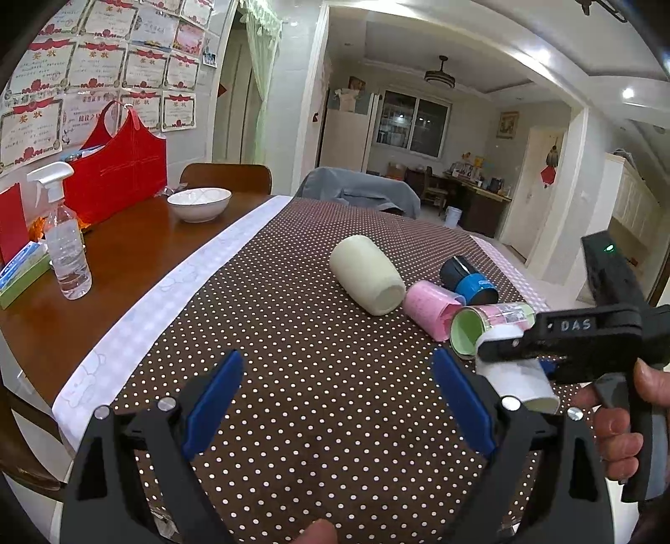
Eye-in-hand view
Quick one: the blue cup at (471, 280) or the pink-and-green cup at (490, 320), which is farther out from the camera?

The blue cup

Quick one: the point at (278, 480) or the pink cup at (429, 310), which is farther out from the camera?

The pink cup at (429, 310)

Quick one: the point at (377, 95) or the cream cup at (369, 274), which is farther out from the camera?

The point at (377, 95)

Quick one: the point at (533, 300) or the cloth at (293, 335), which is farther out from the camera?

The point at (533, 300)

Quick one: the point at (178, 245) or the point at (433, 81), which is farther out from the camera?

The point at (433, 81)

